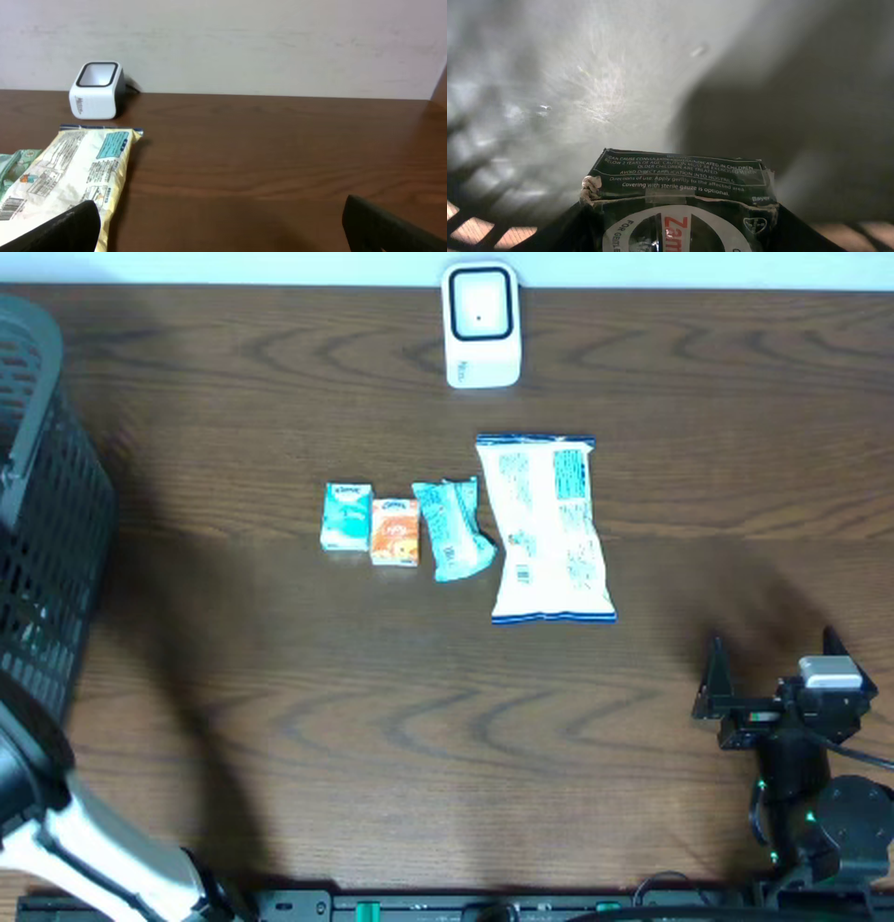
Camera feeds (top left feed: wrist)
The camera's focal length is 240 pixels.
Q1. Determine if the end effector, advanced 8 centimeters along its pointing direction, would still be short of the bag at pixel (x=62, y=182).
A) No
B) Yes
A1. B

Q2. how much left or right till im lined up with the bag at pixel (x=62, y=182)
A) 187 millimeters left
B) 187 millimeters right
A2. A

